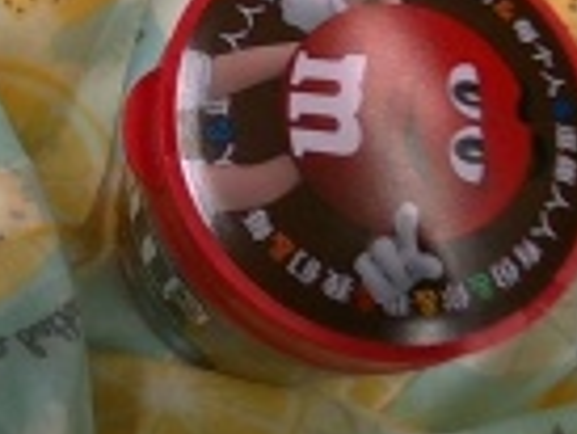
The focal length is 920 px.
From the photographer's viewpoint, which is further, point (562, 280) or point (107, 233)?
point (107, 233)

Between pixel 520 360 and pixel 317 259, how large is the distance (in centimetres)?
8.7

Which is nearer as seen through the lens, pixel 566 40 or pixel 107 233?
pixel 566 40

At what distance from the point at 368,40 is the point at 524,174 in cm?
2.8

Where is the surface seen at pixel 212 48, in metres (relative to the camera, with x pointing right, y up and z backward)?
(-0.010, 0.023, -0.121)

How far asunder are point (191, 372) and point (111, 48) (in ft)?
0.219

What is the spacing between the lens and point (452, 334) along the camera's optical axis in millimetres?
122

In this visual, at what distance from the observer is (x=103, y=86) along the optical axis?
184mm

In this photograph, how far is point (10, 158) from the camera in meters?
0.137

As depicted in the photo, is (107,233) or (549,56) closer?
(549,56)

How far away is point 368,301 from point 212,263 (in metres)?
0.020

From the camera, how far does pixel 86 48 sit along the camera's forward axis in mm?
178

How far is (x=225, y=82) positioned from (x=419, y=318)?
39 mm

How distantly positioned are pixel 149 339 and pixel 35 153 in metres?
0.043

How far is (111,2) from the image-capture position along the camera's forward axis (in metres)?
0.177

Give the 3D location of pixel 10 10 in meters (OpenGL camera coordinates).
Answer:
(-0.054, 0.040, -0.170)

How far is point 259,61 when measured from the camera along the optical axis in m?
0.122

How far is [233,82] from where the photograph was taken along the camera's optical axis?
121mm

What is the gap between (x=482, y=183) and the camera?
4.95 inches

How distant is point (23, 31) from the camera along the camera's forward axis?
6.73 inches

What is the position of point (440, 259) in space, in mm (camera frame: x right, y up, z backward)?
(19, -5, -123)
